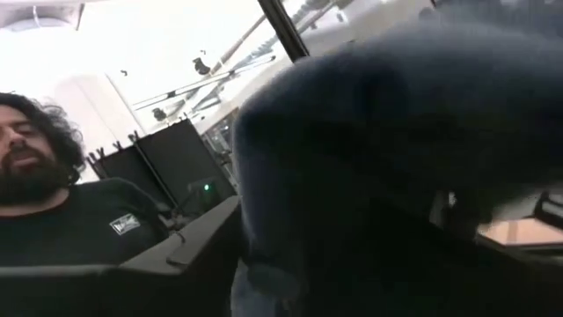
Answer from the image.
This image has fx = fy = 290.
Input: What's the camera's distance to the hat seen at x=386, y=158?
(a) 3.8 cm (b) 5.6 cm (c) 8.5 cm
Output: c
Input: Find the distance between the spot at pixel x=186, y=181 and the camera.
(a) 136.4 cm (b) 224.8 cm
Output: b
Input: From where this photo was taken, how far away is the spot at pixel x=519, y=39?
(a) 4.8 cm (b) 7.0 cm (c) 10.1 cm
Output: b
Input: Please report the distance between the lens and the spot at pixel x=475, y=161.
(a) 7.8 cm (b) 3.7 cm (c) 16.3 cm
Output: a
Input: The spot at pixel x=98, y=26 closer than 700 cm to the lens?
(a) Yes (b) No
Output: a
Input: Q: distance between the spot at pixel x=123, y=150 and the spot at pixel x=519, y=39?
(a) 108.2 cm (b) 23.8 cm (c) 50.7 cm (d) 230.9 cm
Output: d
